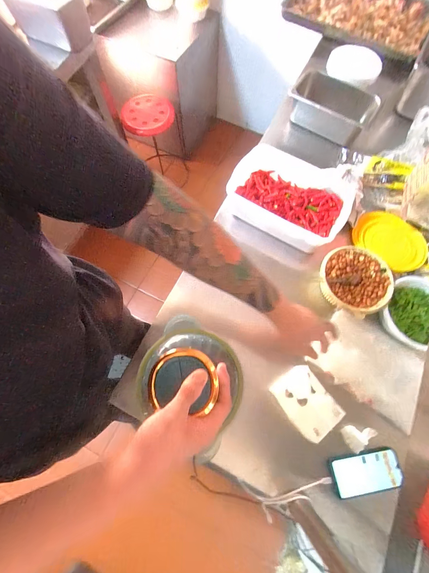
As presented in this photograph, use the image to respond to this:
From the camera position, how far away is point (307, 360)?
0.58 m

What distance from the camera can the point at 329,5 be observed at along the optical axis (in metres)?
0.94

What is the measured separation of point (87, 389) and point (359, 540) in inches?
25.73

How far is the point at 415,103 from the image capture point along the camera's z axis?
2.665 feet

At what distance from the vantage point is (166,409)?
0.29 metres

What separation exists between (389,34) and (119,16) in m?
1.06

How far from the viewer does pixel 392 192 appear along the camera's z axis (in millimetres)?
709

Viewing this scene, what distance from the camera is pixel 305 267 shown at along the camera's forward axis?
73.2 cm

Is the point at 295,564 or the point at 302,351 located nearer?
the point at 302,351

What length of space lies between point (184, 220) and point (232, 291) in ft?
0.44

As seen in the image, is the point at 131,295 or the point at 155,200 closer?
the point at 155,200

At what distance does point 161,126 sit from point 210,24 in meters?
0.52

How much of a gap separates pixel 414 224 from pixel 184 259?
65.9 cm

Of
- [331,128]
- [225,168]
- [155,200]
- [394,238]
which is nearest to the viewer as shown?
[155,200]

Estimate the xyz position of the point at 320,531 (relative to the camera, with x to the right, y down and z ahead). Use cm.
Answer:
(16.4, 37.7, 38.7)

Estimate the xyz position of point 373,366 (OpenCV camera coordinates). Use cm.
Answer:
(35.6, 17.7, 56.1)

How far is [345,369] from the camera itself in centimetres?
55.6

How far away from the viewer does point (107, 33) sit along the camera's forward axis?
1.14 m

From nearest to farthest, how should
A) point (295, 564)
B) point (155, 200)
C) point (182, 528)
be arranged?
point (155, 200), point (295, 564), point (182, 528)

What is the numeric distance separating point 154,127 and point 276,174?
2.971 ft

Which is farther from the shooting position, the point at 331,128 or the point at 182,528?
the point at 182,528

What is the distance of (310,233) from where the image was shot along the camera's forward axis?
0.60 metres

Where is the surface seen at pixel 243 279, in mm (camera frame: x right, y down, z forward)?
(42, -10, 368)
